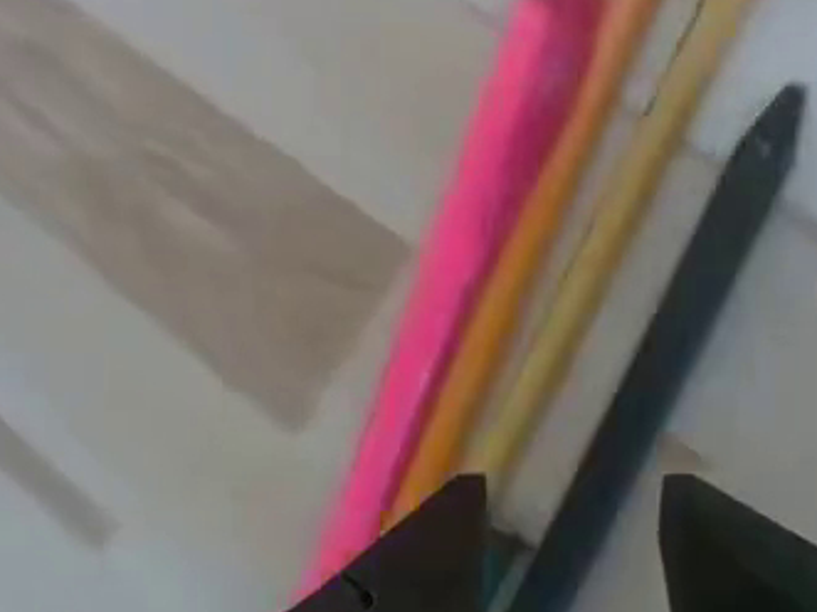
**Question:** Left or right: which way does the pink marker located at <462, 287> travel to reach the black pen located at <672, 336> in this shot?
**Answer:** right

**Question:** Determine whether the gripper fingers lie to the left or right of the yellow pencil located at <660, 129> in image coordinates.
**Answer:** left

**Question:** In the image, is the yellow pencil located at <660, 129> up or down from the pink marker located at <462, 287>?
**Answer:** up

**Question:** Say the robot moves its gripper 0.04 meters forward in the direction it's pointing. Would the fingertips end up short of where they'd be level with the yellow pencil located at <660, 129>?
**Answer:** yes

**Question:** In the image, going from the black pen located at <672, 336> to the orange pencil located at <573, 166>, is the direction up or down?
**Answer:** up

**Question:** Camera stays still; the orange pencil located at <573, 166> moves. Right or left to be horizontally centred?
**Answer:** left

